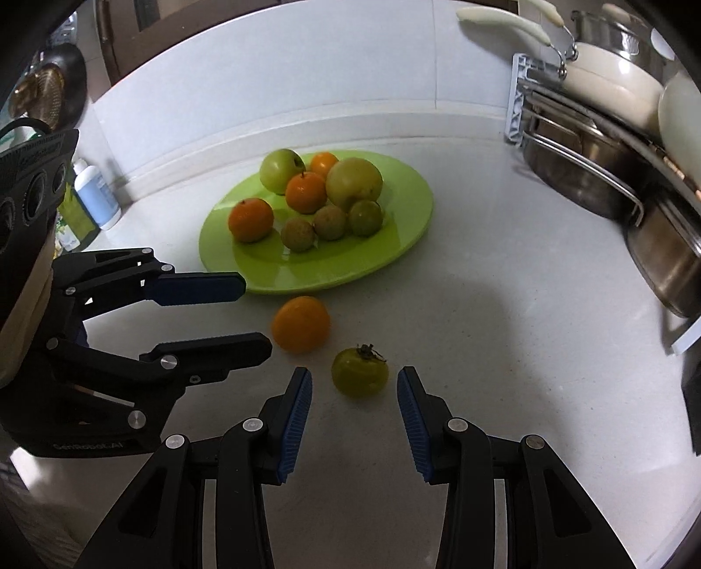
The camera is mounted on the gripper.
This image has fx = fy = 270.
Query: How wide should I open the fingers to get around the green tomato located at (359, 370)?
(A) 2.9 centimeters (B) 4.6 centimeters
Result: A
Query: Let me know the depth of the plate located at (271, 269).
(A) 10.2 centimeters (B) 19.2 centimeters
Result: B
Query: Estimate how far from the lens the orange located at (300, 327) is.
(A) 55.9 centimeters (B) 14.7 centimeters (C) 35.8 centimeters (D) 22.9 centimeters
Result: B
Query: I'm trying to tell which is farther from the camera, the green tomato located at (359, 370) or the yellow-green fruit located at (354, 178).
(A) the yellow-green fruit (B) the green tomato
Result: A
